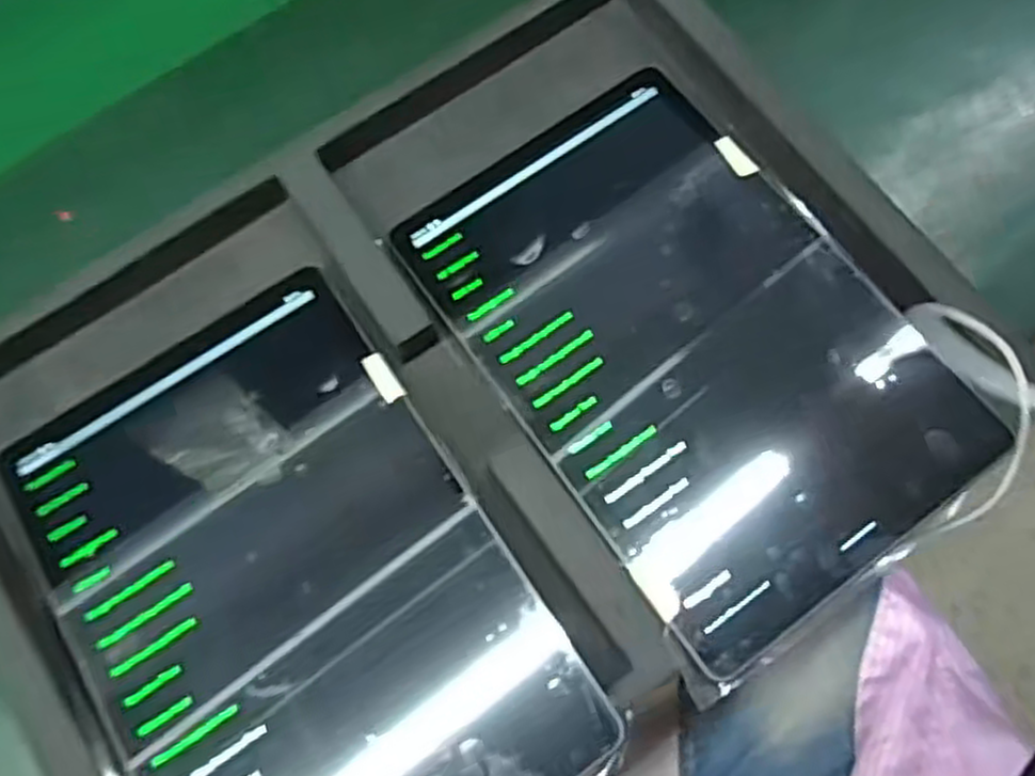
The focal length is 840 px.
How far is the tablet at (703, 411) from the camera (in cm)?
37.6
